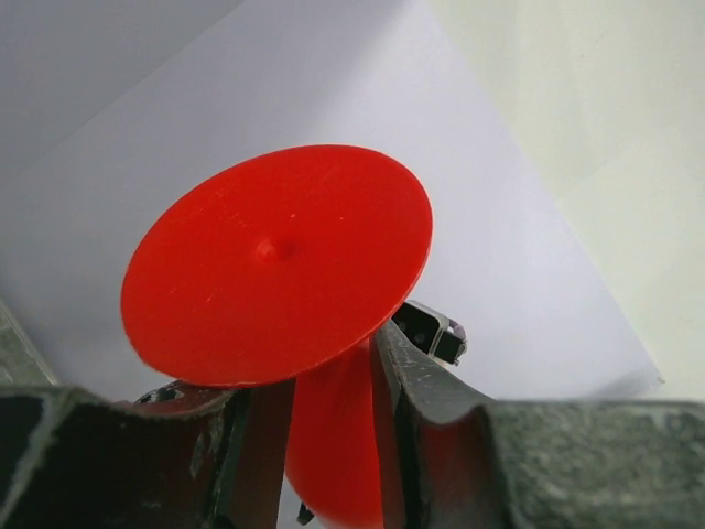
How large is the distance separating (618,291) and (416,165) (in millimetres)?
434

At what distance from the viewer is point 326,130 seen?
29.24 inches

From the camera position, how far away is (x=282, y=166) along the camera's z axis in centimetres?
12.3

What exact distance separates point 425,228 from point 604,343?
81.0 centimetres

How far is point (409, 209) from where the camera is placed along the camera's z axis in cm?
10.6

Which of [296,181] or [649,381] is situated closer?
[296,181]

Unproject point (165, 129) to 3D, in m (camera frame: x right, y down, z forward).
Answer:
(-0.323, -0.240, 0.746)

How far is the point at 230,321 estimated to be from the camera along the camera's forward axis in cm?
8.7

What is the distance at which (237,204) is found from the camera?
0.114m

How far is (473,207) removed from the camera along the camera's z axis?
2.468ft

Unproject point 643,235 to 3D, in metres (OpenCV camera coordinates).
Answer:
(0.532, -0.058, 0.775)

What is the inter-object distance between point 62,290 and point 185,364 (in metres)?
0.833

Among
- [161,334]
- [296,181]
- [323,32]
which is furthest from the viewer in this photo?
[323,32]

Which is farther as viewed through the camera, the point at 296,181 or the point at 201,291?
the point at 296,181

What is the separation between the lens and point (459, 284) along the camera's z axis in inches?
29.85

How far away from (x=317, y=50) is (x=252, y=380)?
2.526ft

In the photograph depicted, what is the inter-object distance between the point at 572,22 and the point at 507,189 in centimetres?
32.1

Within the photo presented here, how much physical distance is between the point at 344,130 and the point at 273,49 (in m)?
0.186

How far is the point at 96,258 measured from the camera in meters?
0.757

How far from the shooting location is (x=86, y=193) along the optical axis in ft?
2.474

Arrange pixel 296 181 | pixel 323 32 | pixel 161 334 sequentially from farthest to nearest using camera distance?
pixel 323 32, pixel 296 181, pixel 161 334

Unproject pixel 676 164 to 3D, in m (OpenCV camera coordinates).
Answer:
(0.588, -0.185, 0.769)

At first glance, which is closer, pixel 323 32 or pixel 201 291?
pixel 201 291
